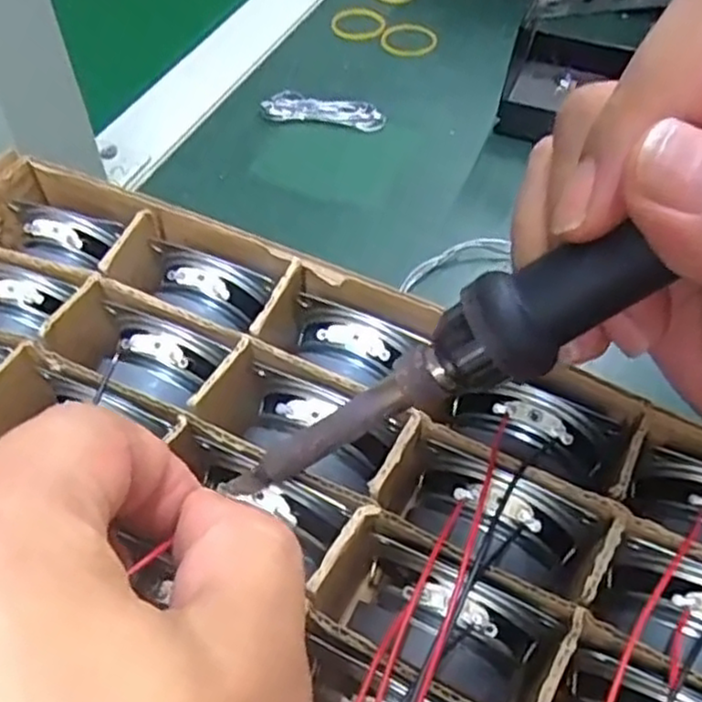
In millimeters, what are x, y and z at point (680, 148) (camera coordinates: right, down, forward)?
(53, -33, 117)

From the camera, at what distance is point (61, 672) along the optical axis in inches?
3.44

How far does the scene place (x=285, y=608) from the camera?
128mm

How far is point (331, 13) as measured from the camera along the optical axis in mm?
422

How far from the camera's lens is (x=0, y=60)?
0.24 meters

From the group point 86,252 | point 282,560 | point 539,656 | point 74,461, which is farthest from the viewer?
point 86,252

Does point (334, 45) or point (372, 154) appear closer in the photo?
point (372, 154)

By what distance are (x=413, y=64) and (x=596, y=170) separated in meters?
0.30

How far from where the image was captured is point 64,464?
0.369ft

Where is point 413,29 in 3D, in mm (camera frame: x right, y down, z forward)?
(35, -184, 414)

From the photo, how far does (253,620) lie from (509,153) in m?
0.29

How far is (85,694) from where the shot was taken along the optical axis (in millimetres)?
87

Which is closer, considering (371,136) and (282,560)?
(282,560)

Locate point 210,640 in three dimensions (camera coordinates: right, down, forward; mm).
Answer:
(-21, 44, 108)

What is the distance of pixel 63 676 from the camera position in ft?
0.29

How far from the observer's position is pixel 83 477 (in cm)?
11.4

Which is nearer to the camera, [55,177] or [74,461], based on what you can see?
[74,461]

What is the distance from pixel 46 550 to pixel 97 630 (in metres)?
0.01

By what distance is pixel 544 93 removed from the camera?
38.6cm

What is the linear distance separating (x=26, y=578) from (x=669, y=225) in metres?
0.11

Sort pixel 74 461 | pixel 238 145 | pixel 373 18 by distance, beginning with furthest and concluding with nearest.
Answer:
pixel 373 18
pixel 238 145
pixel 74 461

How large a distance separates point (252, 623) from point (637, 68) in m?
0.12

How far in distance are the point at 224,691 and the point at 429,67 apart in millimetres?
365
